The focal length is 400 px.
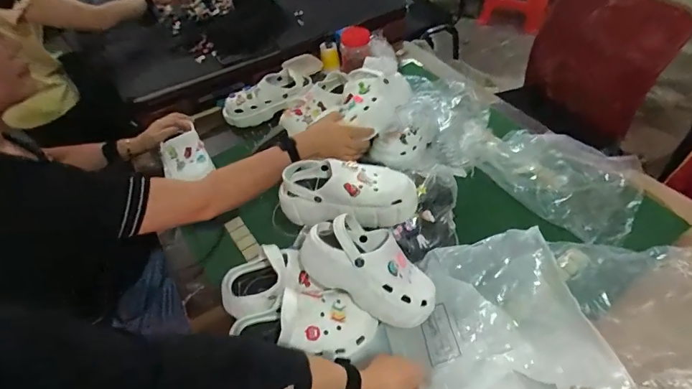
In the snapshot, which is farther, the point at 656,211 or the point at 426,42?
the point at 426,42

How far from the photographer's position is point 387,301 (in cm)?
63.9

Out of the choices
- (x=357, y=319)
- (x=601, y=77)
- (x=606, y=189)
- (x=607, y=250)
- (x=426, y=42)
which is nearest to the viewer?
(x=357, y=319)

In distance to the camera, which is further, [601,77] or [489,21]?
[489,21]

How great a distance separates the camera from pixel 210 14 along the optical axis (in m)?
1.255

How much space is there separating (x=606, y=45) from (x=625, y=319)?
106.1cm

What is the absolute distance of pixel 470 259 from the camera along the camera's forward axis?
721mm

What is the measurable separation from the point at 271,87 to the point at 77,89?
0.678 meters

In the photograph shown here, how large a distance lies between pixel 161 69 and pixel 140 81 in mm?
88

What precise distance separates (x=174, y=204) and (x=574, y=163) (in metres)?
0.844

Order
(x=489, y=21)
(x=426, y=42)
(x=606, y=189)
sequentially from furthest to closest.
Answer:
(x=489, y=21)
(x=426, y=42)
(x=606, y=189)

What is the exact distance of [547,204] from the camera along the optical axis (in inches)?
32.73

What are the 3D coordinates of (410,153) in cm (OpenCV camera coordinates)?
(14.6, -9.3, 89.6)

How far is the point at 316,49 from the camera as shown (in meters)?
1.250

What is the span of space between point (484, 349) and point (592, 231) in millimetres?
381

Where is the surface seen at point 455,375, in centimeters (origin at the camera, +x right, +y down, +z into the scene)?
(16.1, 26.5, 58.5)

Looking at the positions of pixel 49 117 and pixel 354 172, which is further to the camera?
pixel 49 117

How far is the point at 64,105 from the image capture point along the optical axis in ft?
4.096

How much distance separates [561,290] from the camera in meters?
0.641

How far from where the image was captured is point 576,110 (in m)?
1.445

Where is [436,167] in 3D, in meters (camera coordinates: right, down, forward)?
(0.192, -0.057, 0.840)

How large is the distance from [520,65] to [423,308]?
2098mm

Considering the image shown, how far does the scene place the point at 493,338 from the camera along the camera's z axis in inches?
23.72
